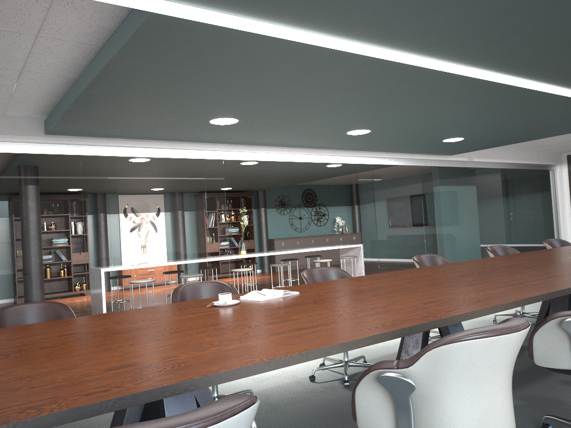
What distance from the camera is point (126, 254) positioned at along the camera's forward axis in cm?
485

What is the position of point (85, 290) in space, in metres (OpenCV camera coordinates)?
(-1.87, 0.71, 4.61)

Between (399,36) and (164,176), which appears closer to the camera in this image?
(399,36)

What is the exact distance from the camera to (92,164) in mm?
4709

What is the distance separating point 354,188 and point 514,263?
10.6 meters

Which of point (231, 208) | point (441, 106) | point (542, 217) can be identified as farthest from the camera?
point (231, 208)

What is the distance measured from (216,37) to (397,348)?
9.66 feet

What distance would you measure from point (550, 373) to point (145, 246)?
12.0ft

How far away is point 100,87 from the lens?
3131mm

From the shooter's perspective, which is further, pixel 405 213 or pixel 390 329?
pixel 405 213

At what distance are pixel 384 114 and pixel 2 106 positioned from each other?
3193 mm

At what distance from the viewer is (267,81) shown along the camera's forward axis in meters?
3.21

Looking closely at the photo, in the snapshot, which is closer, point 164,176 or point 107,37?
point 107,37

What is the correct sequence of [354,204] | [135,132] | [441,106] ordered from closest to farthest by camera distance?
[441,106]
[135,132]
[354,204]

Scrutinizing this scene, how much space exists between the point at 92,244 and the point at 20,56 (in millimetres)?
2136

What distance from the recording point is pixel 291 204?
43.2 ft

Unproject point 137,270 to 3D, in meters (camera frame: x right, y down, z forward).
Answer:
(-1.47, 0.55, 4.90)

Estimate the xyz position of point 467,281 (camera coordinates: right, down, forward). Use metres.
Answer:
(1.02, 0.38, 2.79)

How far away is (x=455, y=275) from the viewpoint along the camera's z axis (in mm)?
3148

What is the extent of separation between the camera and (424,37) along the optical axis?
8.56ft

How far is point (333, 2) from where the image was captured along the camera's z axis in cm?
214

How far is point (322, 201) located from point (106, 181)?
9.43m

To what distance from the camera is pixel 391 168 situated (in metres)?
7.04
